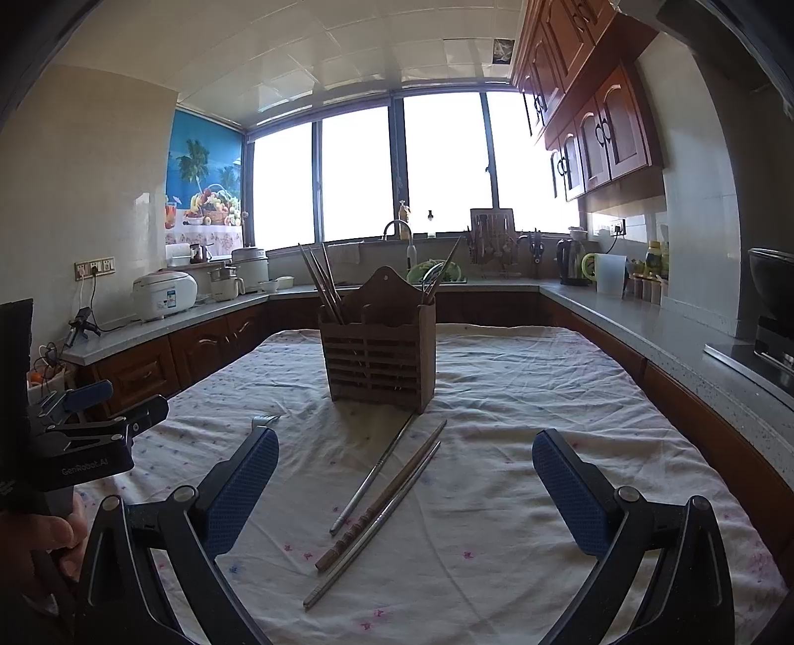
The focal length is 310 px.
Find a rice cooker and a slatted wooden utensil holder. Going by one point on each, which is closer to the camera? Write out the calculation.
Rice cooker: pixel (161, 294), depth: about 107.3 cm
Slatted wooden utensil holder: pixel (378, 356), depth: about 39.2 cm
Depths: 39.2 < 107.3
Answer: slatted wooden utensil holder
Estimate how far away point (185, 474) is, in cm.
24.9
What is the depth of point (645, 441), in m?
0.247
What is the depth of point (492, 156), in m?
1.820
